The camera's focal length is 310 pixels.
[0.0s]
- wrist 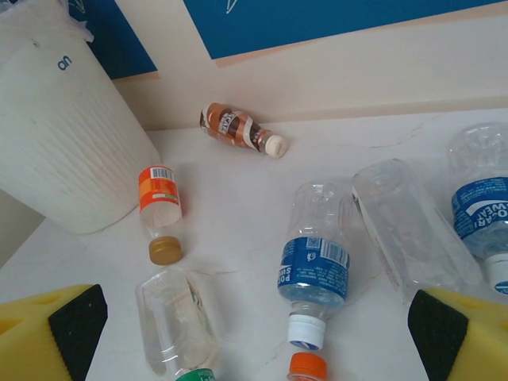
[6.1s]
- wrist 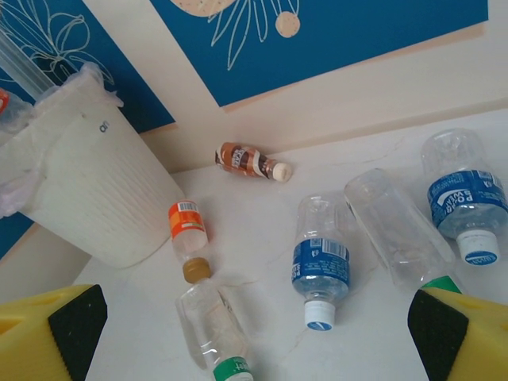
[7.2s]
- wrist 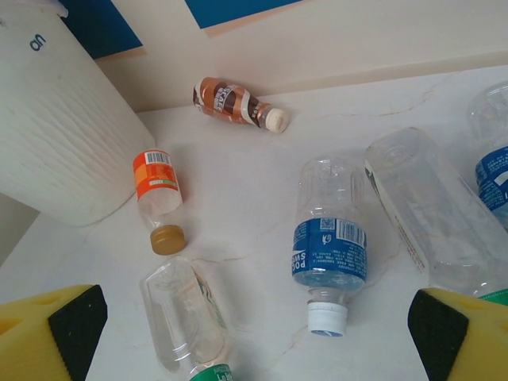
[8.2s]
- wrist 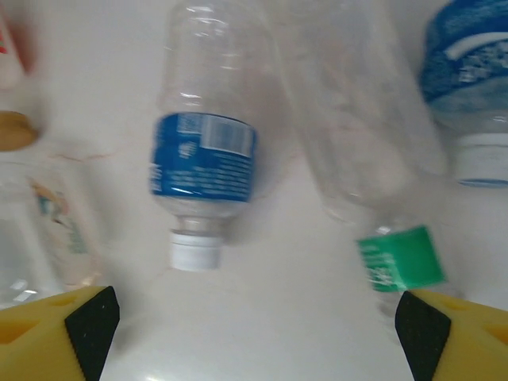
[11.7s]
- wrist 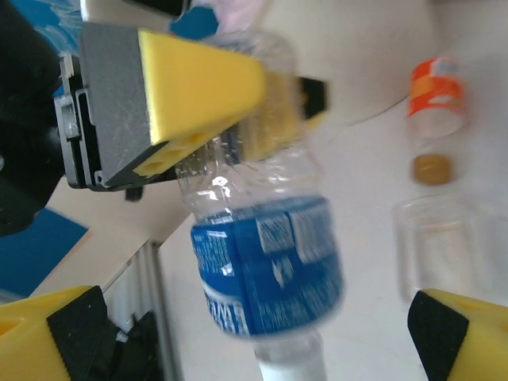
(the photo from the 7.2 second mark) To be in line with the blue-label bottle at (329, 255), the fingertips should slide 2.3 inches right.
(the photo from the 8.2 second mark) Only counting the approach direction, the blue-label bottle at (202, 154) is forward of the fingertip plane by 3.5 inches.
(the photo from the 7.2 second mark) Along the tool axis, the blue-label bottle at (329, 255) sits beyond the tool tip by 5.1 inches.
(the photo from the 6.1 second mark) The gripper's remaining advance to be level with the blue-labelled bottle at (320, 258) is 7.8 inches.
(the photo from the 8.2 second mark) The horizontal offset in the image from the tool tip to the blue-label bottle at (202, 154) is 1.1 inches left.
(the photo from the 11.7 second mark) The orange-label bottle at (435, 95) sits 13.9 inches from the gripper's fingertips.
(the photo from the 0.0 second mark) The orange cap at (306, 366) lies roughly 7.6 inches from the fingertips.
